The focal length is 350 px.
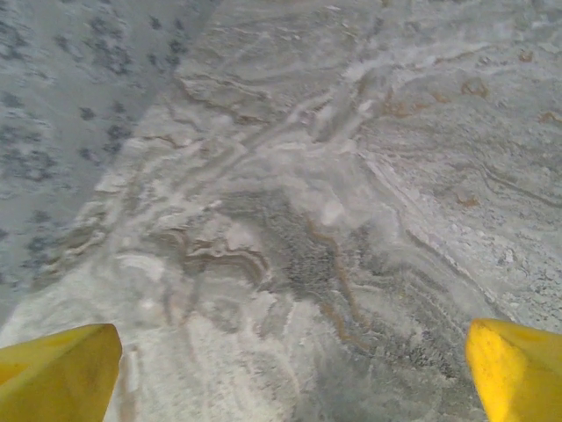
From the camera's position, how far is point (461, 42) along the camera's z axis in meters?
0.215

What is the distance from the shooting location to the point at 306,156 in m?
0.210

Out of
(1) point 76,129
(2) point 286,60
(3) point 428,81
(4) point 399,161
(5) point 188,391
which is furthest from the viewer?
(1) point 76,129

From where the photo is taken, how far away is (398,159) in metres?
0.189

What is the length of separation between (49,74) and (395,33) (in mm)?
256

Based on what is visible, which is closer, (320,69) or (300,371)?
(300,371)

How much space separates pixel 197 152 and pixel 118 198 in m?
0.065

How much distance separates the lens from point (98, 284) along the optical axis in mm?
211

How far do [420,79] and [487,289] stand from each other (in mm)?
132

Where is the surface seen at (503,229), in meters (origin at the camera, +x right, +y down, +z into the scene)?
(0.099, 0.008, 0.154)

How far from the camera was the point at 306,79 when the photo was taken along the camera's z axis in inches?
9.57

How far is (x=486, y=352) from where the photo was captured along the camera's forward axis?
84 mm

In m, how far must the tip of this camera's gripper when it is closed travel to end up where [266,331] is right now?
0.077

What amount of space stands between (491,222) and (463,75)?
0.321 feet

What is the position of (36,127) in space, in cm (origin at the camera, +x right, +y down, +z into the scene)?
(-18.6, -6.3, 25.5)

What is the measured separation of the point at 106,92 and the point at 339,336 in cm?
28.0

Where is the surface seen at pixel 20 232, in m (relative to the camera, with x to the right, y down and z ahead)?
(-0.200, 0.016, 0.258)

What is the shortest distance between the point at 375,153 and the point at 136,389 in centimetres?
17.7

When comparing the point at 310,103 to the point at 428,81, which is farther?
the point at 310,103

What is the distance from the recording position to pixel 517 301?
13.9 centimetres

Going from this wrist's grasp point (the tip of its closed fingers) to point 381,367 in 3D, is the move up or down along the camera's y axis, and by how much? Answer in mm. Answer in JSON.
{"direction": "down", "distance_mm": 30}

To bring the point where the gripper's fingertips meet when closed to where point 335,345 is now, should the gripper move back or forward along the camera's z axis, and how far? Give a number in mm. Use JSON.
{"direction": "forward", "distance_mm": 60}

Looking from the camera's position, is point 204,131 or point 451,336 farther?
point 204,131

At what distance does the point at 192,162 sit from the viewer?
0.238 meters

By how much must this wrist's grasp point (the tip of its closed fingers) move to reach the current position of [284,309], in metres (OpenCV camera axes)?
(-0.001, 0.013, 0.075)

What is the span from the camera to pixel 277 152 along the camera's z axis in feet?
0.717

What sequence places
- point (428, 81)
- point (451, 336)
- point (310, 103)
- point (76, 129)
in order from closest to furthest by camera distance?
point (451, 336) < point (428, 81) < point (310, 103) < point (76, 129)
